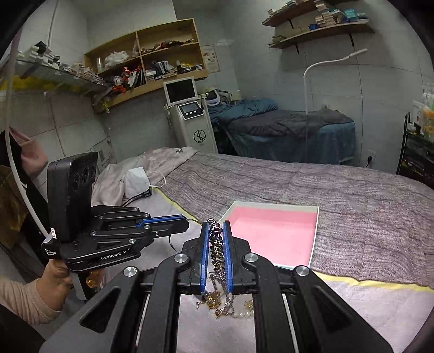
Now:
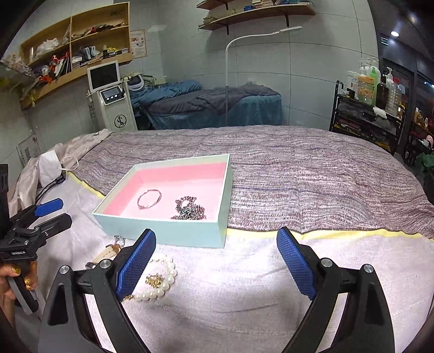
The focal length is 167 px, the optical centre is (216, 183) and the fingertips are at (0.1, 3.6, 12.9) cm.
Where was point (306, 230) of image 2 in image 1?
[362, 279]
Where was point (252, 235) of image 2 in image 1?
[326, 277]
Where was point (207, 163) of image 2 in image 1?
[301, 212]
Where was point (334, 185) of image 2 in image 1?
[391, 240]
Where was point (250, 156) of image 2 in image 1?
[332, 204]
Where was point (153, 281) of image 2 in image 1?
[249, 305]
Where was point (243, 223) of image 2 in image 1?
[321, 267]
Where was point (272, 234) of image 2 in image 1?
[340, 279]
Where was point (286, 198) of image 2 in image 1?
[355, 249]
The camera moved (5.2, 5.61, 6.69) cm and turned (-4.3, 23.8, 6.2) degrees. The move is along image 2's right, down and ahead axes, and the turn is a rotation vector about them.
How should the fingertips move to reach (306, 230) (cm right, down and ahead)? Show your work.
In image 1: (362, 279)
Lens distortion: too large to triangulate
Estimated depth: about 17.3 cm
Right of the camera: about 10.7 cm
Down from the camera: about 5.7 cm
Offset = (right, down, depth) - fingertips = (10.7, 5.7, 17.3) - (0.1, 3.6, 12.9) = (10.6, 2.1, 4.4) cm
Between the fingers? no
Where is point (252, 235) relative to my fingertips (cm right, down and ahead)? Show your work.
In image 1: (326, 277)
Lens distortion: too large to triangulate
Estimated depth: about 19.3 cm
Right of the camera: about 4.3 cm
Down from the camera: about 6.3 cm
Offset = (right, down, depth) - fingertips = (4.3, 6.3, 19.3) - (0.1, 3.6, 12.9) = (4.2, 2.7, 6.4) cm
Between the fingers? no
